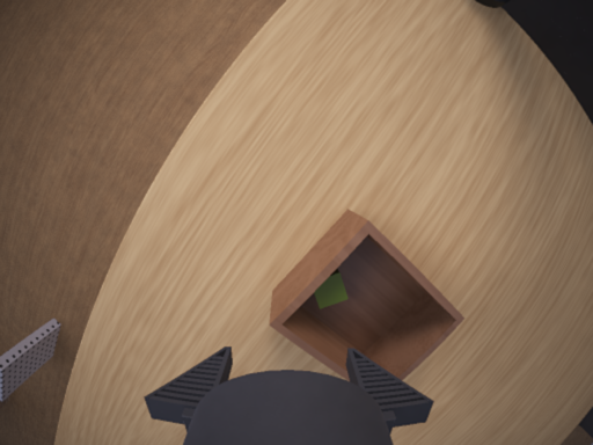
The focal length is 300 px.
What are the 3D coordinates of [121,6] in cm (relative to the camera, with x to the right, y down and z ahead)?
(-69.8, -85.9, 82.2)

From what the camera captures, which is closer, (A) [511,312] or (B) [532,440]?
(A) [511,312]

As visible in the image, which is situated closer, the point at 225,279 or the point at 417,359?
the point at 417,359

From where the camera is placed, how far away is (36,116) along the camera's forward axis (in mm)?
871

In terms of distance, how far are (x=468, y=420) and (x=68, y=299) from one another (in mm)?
1412

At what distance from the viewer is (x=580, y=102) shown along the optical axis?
13.86 inches

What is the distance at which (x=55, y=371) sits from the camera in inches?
41.80

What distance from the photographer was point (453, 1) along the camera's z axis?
0.736 feet

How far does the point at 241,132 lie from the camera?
241 millimetres

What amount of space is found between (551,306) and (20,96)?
181.7 cm

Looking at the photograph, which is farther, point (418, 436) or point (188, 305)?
point (418, 436)

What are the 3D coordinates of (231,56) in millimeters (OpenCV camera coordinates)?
(-222, -563, 887)

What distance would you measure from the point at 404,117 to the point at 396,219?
93 millimetres

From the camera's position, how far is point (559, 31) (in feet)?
0.894

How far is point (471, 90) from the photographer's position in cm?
24.1

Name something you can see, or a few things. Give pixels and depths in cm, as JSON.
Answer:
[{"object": "bin", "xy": [372, 307], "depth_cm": 26.8}, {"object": "cube", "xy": [331, 291], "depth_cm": 23.7}]

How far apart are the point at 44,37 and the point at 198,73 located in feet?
2.832

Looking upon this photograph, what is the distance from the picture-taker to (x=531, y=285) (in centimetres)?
27.8
